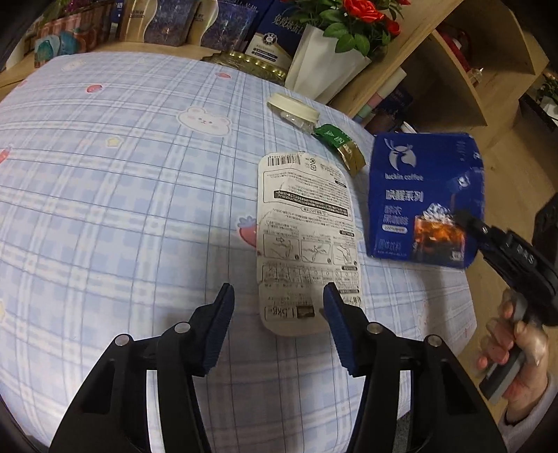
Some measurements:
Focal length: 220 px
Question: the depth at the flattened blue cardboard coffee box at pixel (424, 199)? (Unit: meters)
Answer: around 0.193 meters

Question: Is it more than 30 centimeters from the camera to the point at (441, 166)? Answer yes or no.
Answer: no

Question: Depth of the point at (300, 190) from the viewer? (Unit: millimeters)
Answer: around 188 millimeters

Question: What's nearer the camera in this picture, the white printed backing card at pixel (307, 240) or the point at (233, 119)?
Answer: the white printed backing card at pixel (307, 240)

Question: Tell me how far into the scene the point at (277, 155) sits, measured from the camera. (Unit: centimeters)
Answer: around 20.9 centimeters

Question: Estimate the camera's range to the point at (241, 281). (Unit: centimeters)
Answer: around 15.4 centimeters

